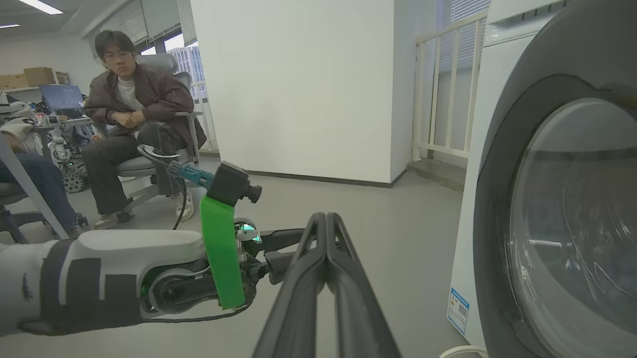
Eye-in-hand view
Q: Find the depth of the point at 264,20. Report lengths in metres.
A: 1.653 m
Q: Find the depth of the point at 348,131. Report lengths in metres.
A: 1.636 m
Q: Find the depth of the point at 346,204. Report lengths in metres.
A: 1.322 m
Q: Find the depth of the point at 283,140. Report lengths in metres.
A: 1.916 m
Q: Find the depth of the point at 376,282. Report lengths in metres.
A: 0.776 m
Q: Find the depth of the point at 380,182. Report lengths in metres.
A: 1.598 m
